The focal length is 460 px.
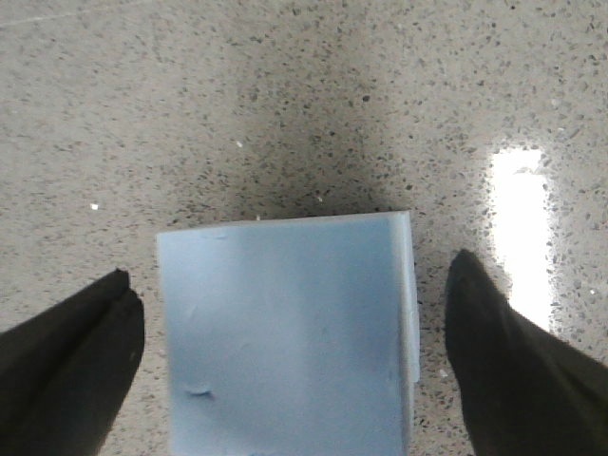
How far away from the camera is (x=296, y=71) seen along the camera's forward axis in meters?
0.234

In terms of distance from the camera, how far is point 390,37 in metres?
0.222

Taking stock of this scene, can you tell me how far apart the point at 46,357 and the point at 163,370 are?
7.68 inches

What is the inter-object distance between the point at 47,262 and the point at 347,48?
20.6cm

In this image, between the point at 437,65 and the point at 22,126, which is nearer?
the point at 437,65

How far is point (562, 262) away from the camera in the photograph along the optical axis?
20.3 cm

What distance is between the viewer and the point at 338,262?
11.3cm

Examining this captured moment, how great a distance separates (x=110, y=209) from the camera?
261mm

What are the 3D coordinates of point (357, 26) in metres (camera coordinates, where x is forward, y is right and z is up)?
(0.226, 0.026, 0.087)

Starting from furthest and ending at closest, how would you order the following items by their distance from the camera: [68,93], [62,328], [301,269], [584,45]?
1. [68,93]
2. [584,45]
3. [301,269]
4. [62,328]

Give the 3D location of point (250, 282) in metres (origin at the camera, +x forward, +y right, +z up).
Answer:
(0.117, -0.014, -0.019)

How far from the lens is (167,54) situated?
0.252 m

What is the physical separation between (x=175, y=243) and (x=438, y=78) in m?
0.151

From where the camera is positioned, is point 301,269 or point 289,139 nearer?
point 301,269

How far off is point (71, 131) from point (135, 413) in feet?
0.529

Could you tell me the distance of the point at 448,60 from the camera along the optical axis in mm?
216

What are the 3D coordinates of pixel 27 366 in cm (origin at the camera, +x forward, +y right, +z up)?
(6.8, -4.0, -2.3)

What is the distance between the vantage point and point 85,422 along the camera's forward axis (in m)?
0.079

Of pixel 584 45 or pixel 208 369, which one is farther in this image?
pixel 584 45

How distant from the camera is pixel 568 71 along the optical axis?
203 millimetres

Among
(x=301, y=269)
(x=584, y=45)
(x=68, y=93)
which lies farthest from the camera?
(x=68, y=93)

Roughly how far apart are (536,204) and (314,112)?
0.110 metres

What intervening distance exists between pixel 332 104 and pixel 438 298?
106 mm
